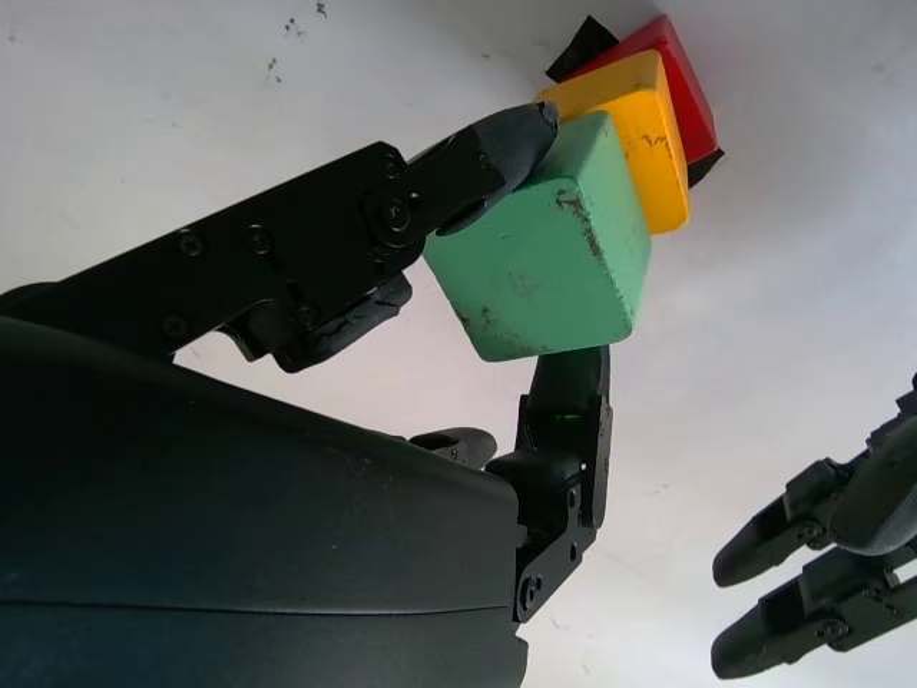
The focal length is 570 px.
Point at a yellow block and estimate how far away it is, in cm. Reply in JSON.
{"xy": [628, 89], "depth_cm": 16.4}
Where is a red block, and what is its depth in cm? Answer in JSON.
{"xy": [656, 36], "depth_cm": 20.0}
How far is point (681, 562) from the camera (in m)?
0.460
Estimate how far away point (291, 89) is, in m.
0.295
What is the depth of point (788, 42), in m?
0.223
